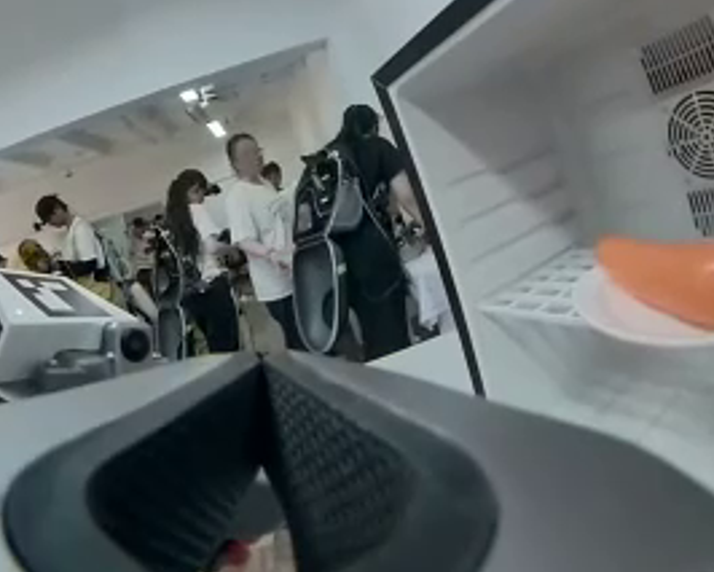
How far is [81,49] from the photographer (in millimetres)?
1931

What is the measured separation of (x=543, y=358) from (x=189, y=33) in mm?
2609

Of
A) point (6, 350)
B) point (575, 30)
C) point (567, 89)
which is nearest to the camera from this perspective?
point (6, 350)

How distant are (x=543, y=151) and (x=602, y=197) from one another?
8.8 centimetres

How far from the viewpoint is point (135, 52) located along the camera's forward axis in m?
2.021

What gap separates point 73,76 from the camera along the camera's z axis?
6.445ft

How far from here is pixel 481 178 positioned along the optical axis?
0.424m

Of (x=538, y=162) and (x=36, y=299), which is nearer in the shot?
(x=36, y=299)

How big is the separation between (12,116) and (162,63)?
1161mm

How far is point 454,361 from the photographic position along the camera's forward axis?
0.819 metres

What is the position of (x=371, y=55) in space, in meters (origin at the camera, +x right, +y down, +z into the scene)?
(0.135, -1.305, 2.119)

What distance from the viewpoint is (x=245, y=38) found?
7.085 ft

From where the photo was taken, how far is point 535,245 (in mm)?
457

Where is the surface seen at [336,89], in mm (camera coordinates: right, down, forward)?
(-93, -1249, 2433)

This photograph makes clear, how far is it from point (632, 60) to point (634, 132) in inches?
2.93

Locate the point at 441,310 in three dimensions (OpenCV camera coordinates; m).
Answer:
(0.300, 0.089, 1.521)

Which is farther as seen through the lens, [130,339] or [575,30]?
[575,30]

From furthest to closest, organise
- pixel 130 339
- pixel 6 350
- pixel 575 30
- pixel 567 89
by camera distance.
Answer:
pixel 567 89, pixel 575 30, pixel 130 339, pixel 6 350

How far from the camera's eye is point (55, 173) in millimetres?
3321

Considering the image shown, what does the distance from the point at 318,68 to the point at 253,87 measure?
1195 millimetres

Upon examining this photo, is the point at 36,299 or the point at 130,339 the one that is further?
the point at 130,339

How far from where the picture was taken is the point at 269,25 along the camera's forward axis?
2173 mm

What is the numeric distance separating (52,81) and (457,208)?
9.307 feet
